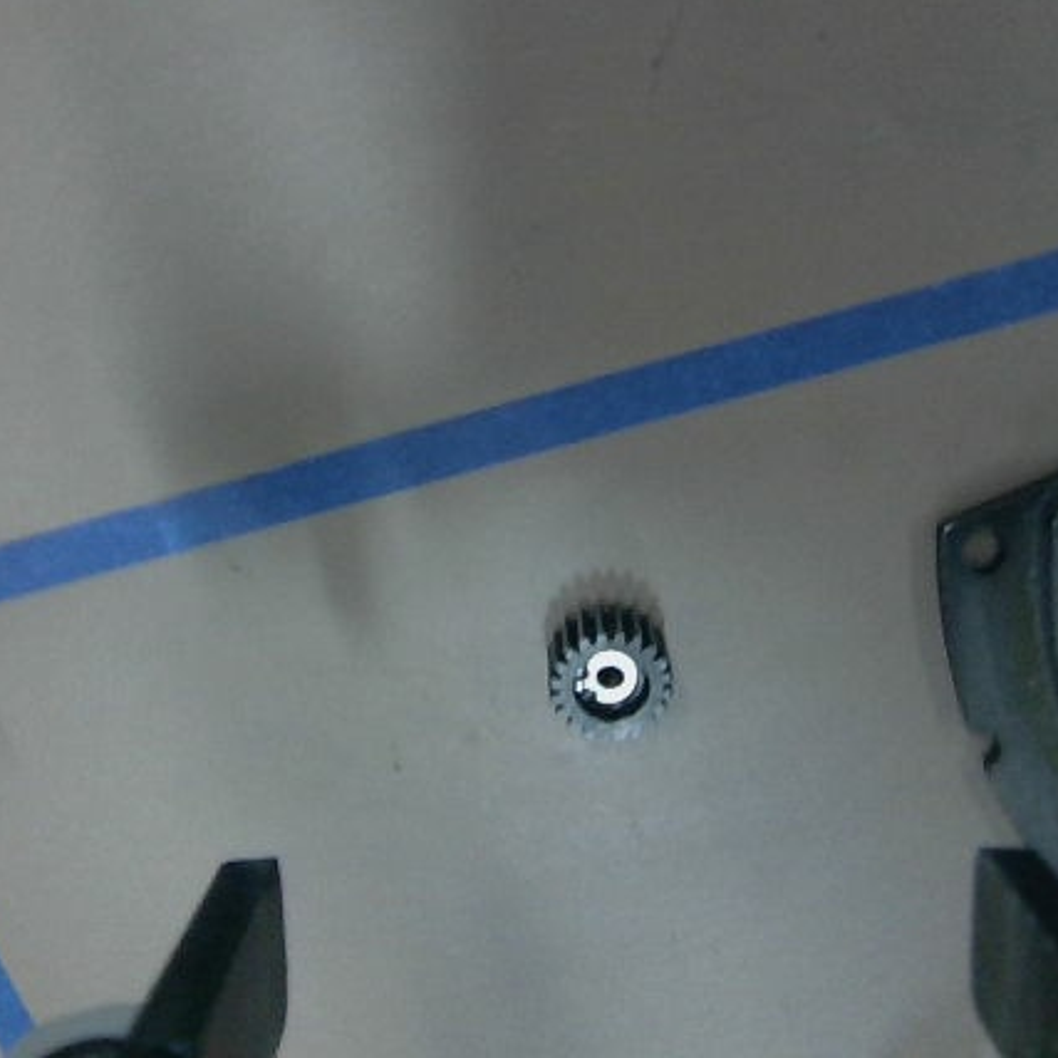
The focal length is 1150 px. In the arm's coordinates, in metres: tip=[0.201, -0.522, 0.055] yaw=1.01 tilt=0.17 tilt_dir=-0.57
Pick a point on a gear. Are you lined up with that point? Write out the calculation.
Gear: at (610, 675)
Going straight down, the gripper lands at: (603, 726)
Gap right in the picture ≈ 0.002 m
Gap up in the picture ≈ 0.007 m
Picture right, in the arm's axes = (cos(yaw), sin(yaw)) = (cos(1.01), sin(1.01)) = (0.532, 0.847)
Picture up, in the arm's axes = (-sin(yaw), cos(yaw)) = (-0.847, 0.532)
Move = gap right × picture right + gap up × picture up = 0.002 × (0.532, 0.847) + 0.007 × (-0.847, 0.532) = (-0.005, 0.005) m
New position = tip + move = (0.201, -0.522) + (-0.005, 0.005) = (0.196, -0.517) m
Length of the move = √((-0.005)² + 0.005²) = 0.007 m
Lined up (within 0.02 m)? 0.007 < 0.02, so yes
